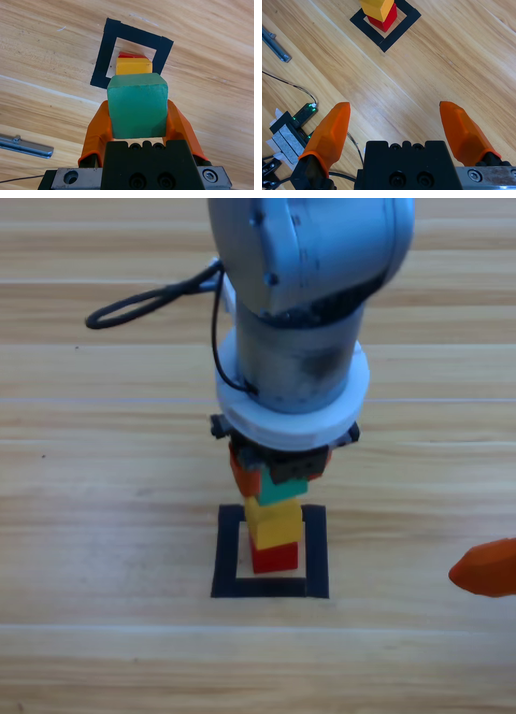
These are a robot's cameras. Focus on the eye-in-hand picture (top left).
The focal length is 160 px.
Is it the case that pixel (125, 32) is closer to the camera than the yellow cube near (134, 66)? nope
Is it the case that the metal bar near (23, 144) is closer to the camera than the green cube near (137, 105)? nope
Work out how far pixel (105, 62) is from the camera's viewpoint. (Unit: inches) 9.5 inches
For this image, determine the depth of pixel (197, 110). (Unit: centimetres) 27.3 centimetres
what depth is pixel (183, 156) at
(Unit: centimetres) 7.3 centimetres
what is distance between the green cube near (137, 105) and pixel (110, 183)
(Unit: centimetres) 6.0 centimetres
